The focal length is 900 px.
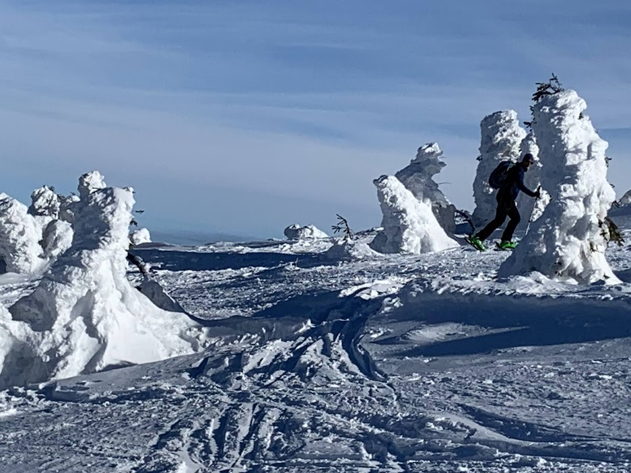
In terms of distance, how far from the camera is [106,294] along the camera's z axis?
12.9 meters

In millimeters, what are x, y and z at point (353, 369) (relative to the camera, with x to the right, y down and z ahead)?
(465, 1642, 11232)

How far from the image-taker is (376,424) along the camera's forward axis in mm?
8666

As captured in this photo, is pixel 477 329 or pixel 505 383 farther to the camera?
pixel 477 329

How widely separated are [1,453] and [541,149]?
11523 mm

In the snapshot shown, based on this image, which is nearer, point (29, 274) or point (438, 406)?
point (438, 406)

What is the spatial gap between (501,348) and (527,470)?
473cm

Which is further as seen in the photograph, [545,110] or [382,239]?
[382,239]

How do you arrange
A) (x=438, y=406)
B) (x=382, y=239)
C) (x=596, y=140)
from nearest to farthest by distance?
(x=438, y=406), (x=596, y=140), (x=382, y=239)

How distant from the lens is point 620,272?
1713 cm

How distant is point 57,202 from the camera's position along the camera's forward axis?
34.5 m

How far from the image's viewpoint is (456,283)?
14123 mm

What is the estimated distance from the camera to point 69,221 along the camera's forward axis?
3373cm

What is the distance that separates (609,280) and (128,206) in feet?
25.1

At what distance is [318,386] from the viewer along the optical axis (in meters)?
10.6

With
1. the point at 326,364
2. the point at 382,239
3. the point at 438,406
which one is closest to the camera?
the point at 438,406

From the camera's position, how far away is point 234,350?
13.2 metres

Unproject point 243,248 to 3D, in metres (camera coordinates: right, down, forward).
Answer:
(-2.54, 0.42, 31.72)

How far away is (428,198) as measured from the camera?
2867cm

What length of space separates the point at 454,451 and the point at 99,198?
856 cm

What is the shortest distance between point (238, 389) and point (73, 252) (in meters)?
3.94

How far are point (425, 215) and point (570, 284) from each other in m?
12.2

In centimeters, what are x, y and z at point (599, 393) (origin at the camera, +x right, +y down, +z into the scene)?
(281, 155, 902)
